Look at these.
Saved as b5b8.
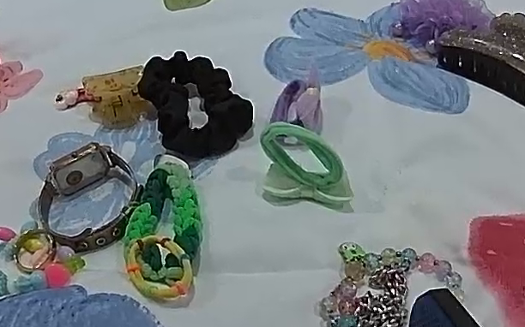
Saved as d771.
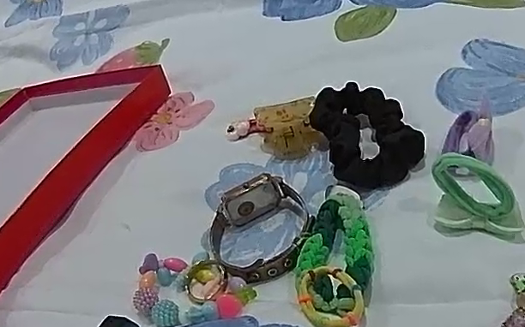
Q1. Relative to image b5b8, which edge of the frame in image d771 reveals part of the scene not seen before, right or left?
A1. left

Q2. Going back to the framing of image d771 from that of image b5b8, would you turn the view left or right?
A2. left

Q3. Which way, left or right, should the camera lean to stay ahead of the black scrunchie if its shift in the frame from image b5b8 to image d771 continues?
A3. right

